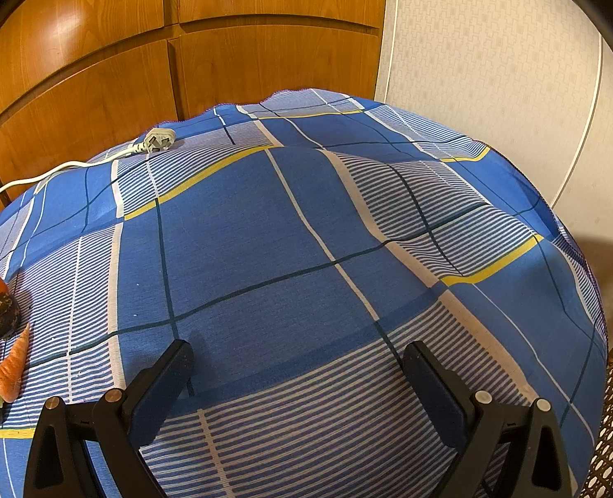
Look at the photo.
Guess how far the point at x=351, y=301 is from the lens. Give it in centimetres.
Its depth is about 12.7 centimetres.
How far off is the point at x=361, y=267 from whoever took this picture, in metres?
I'd say 0.143 metres.
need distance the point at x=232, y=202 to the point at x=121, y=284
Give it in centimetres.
Around 9.3 centimetres, point to point.
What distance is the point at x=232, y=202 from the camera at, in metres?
Approximately 0.170 metres.
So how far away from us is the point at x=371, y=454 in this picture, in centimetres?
7.4 centimetres, roughly.
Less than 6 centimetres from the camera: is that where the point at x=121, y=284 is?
no
